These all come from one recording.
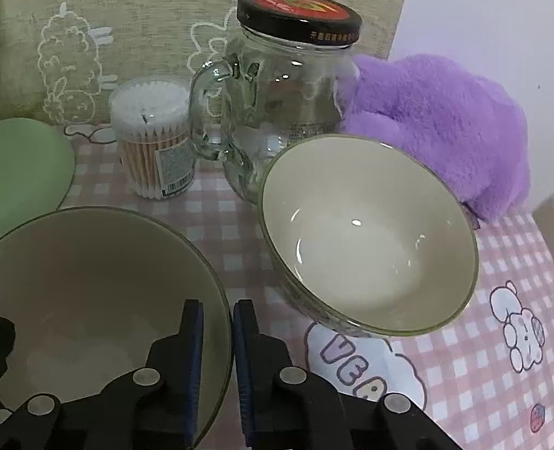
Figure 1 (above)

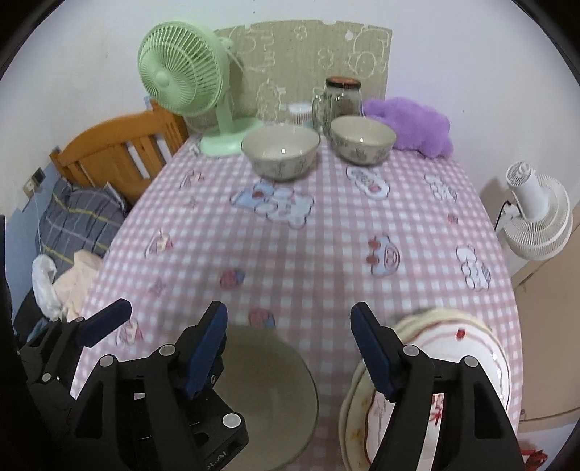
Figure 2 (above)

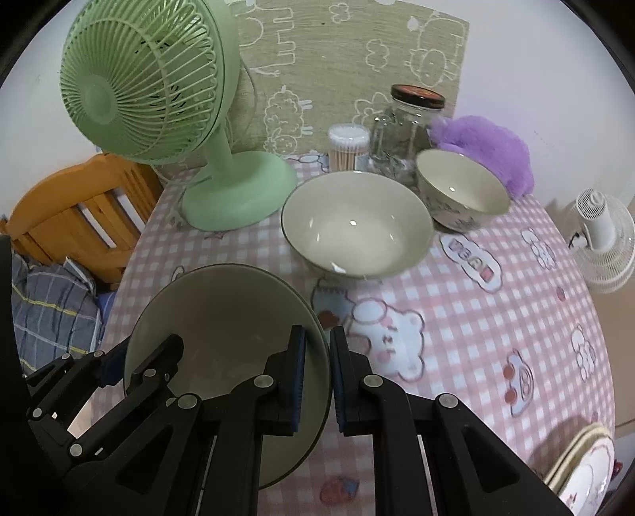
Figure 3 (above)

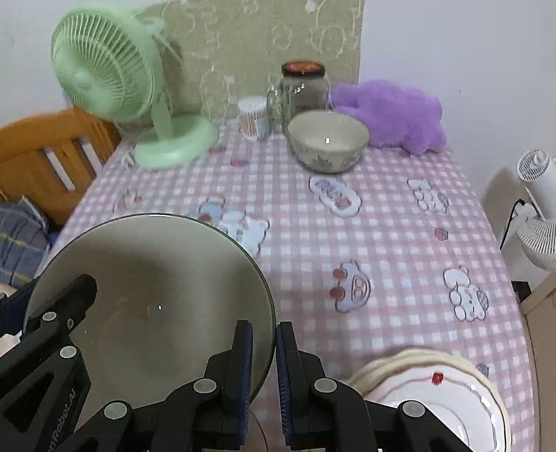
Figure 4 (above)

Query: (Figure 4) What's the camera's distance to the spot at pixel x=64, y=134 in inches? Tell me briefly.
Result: The spot at pixel x=64, y=134 is at a depth of 22.6in.
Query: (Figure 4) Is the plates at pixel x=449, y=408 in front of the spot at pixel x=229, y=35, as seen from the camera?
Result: yes
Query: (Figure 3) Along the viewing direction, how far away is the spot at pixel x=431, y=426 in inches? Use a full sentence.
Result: The spot at pixel x=431, y=426 lies at roughly 2.5in from the camera.
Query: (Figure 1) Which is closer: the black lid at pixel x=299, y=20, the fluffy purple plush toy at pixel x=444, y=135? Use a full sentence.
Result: Looking at the black lid at pixel x=299, y=20 and the fluffy purple plush toy at pixel x=444, y=135, what sits nearer the lens is the black lid.
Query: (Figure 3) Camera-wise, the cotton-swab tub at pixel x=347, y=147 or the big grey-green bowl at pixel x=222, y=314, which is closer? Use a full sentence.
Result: Measured from the camera, the closer of the cotton-swab tub at pixel x=347, y=147 and the big grey-green bowl at pixel x=222, y=314 is the big grey-green bowl.
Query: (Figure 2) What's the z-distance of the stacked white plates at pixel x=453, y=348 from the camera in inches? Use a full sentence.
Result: The camera sees the stacked white plates at pixel x=453, y=348 at a depth of 6.5in.
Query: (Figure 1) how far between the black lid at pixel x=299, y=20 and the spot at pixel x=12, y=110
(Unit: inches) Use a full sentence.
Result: From the black lid at pixel x=299, y=20 to the spot at pixel x=12, y=110 it is 11.8in.
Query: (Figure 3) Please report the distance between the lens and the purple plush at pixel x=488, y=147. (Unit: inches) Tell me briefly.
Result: The depth of the purple plush at pixel x=488, y=147 is 10.8in.
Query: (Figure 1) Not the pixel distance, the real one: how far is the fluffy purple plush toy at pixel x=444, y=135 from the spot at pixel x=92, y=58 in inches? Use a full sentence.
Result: The distance separating the fluffy purple plush toy at pixel x=444, y=135 and the spot at pixel x=92, y=58 is roughly 11.9in.
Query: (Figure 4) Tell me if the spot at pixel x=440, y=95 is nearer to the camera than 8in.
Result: no
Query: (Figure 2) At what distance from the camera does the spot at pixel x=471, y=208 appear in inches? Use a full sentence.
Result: Seen from the camera, the spot at pixel x=471, y=208 lies at a depth of 12.6in.
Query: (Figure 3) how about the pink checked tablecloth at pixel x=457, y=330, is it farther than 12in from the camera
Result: no
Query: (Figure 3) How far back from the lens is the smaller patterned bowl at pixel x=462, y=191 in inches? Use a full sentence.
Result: The smaller patterned bowl at pixel x=462, y=191 has a depth from the camera of 10.7in.
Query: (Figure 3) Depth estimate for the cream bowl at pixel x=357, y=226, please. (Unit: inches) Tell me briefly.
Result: The cream bowl at pixel x=357, y=226 sits 9.6in from the camera.
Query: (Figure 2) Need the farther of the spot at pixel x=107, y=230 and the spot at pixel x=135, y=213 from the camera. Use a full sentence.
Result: Of the spot at pixel x=107, y=230 and the spot at pixel x=135, y=213, the more remote from the camera is the spot at pixel x=107, y=230.
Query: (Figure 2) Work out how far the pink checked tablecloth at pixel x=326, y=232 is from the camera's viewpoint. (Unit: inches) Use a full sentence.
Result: From the lens, the pink checked tablecloth at pixel x=326, y=232 is about 12.1in away.
